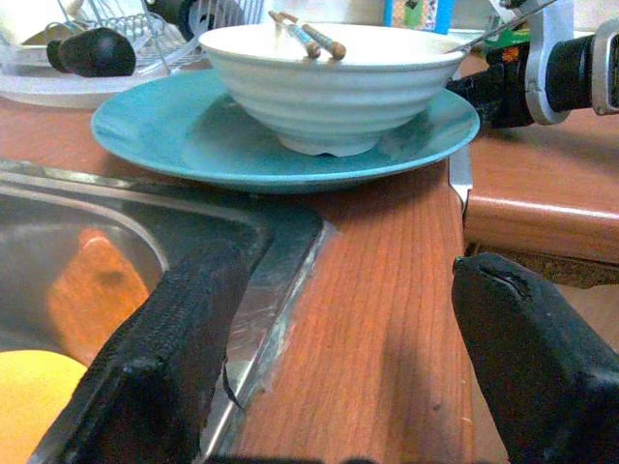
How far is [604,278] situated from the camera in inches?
9.57

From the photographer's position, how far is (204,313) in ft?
0.237

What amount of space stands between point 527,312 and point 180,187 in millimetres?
189

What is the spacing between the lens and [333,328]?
14.3 cm

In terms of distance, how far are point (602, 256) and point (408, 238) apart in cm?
13.1

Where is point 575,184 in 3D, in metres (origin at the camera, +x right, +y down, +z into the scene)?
(0.164, -0.029, 0.241)

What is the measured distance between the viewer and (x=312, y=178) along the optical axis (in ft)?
0.516

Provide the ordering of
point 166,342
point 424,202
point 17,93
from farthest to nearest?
1. point 17,93
2. point 424,202
3. point 166,342

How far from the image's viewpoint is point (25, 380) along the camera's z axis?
273mm

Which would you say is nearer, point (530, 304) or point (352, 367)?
point (530, 304)

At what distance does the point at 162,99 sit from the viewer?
0.886 ft

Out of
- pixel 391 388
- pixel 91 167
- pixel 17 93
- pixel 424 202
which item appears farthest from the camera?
pixel 17 93

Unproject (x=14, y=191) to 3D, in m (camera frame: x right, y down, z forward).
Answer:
(-0.171, -0.023, 0.222)

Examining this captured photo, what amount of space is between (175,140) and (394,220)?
0.151 meters

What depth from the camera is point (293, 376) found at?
0.414 ft

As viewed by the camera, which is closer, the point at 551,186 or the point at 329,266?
the point at 329,266

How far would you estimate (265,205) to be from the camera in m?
0.200

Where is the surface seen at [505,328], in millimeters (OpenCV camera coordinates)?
(37, 19, 75)

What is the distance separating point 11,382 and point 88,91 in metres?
0.241

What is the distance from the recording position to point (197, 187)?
0.705 feet

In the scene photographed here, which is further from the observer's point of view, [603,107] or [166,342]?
[603,107]

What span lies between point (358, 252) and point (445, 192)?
0.079m

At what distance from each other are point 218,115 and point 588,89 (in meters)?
0.244
